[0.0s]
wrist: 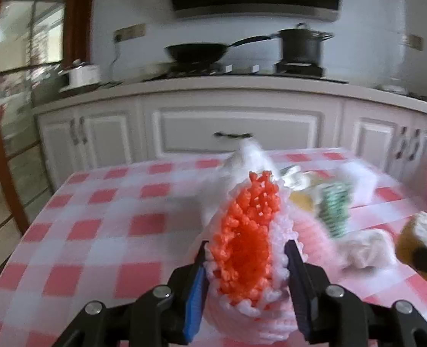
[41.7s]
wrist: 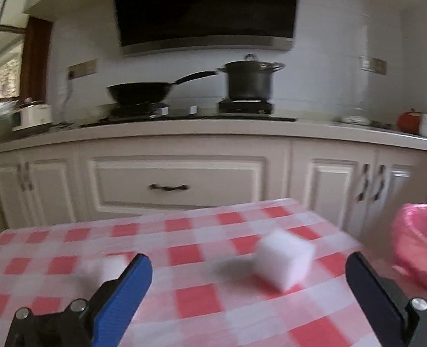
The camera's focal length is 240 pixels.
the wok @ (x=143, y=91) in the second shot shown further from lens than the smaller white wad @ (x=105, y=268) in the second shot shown Yes
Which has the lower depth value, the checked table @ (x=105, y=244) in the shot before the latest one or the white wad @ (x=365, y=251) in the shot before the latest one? That would be the white wad.
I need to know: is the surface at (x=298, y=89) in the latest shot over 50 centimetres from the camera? Yes
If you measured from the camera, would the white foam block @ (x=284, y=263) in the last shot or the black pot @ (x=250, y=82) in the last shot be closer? Closer: the white foam block
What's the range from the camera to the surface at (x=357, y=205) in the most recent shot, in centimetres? Roughly 67.5 centimetres.
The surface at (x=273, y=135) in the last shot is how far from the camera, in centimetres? I'd say 65.4 centimetres.
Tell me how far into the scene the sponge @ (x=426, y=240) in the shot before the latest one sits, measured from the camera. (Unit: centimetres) Close to 11.4 centimetres.
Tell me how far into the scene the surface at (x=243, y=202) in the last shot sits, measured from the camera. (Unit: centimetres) The camera is 72.5 centimetres from the surface at (x=243, y=202) in the last shot.
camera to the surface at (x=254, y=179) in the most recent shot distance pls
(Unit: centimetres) 70.0 centimetres from the camera.
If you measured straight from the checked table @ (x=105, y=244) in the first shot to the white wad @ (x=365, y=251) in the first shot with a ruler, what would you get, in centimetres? roughly 33.4 centimetres
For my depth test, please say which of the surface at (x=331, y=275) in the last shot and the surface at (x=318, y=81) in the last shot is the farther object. The surface at (x=318, y=81) in the last shot, I'd say.
